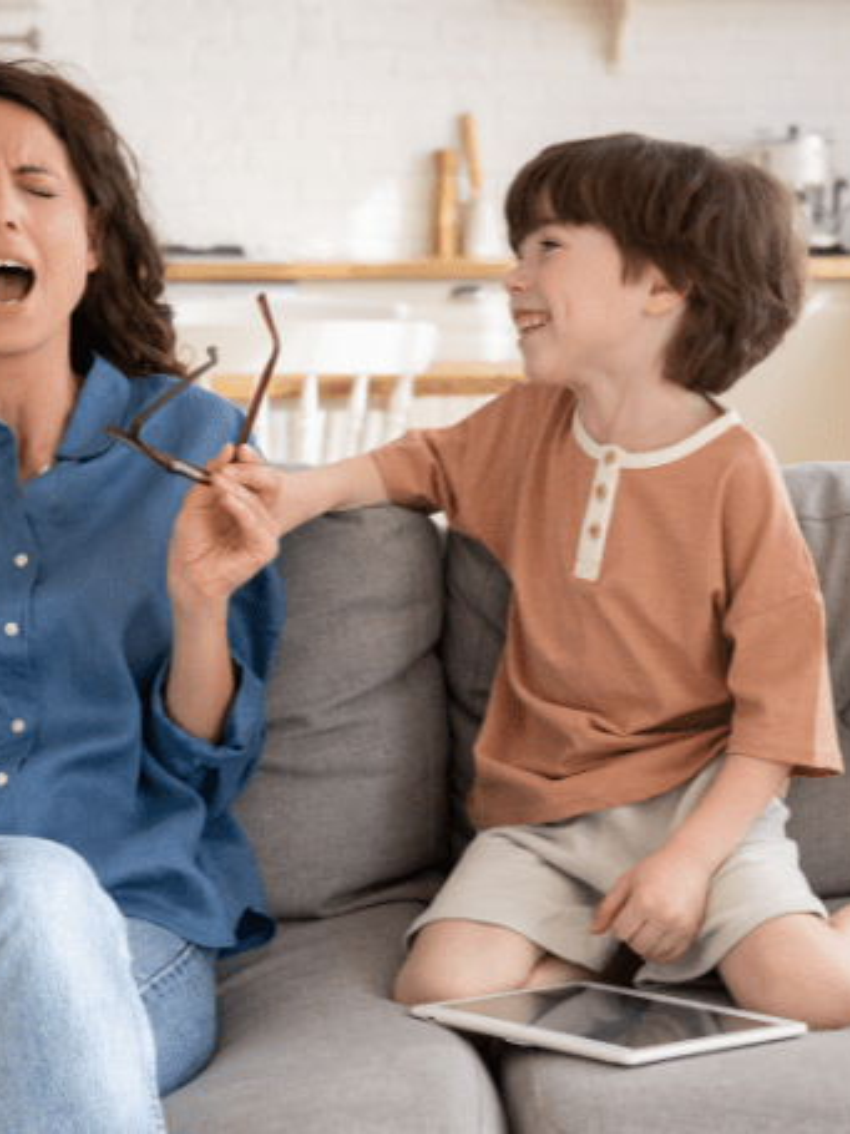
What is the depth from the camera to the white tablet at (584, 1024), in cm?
127.2
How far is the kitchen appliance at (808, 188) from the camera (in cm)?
507.0
